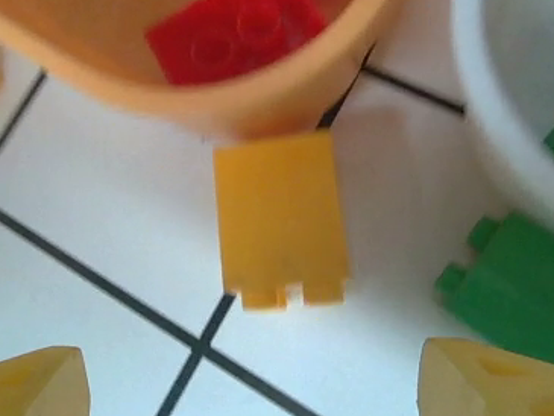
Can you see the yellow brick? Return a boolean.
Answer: true
